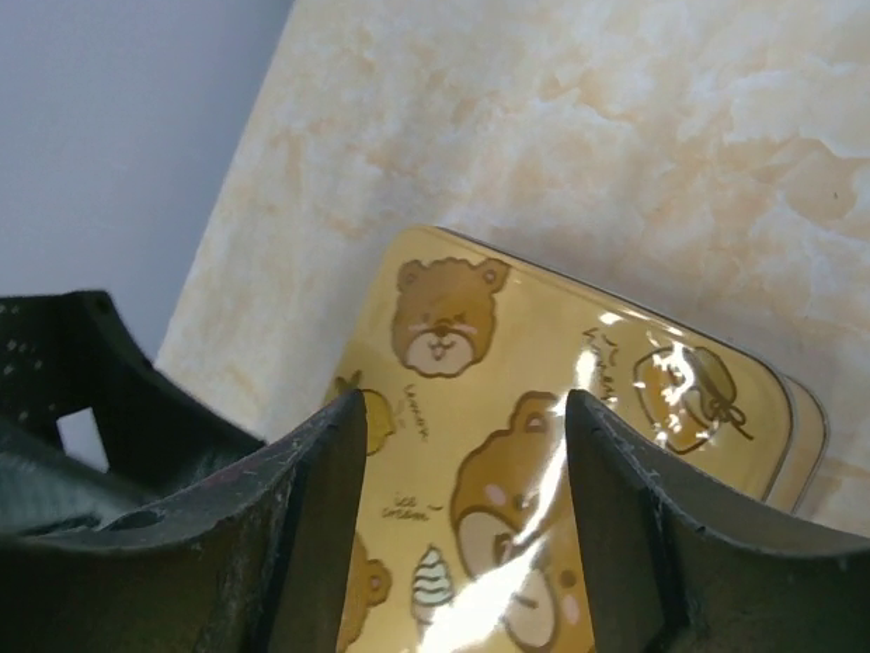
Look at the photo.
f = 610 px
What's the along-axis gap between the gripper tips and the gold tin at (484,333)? 6.5cm.
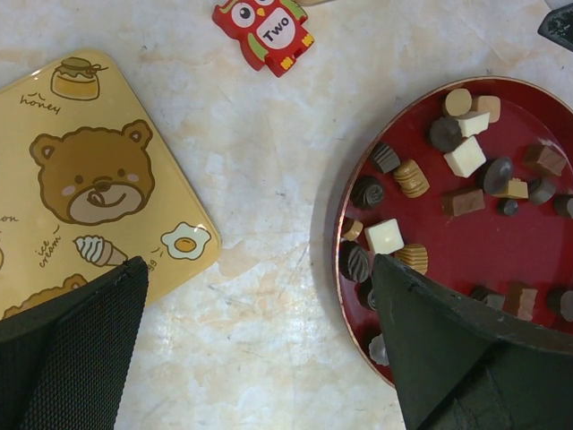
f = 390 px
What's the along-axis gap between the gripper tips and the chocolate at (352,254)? 10.4cm.
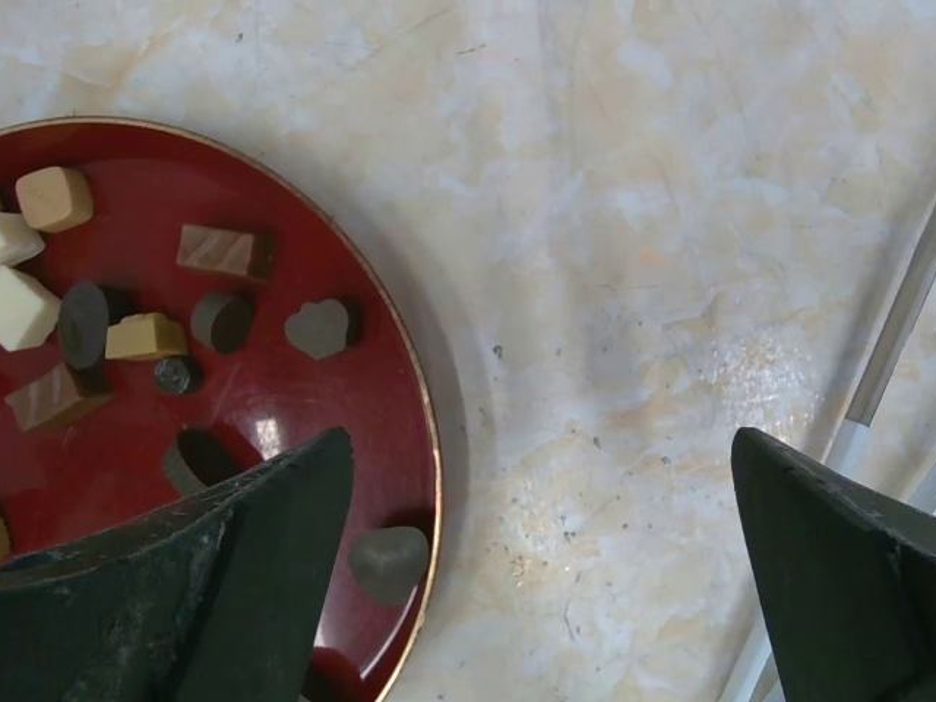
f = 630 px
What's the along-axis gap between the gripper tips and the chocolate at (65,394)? 8.0cm.
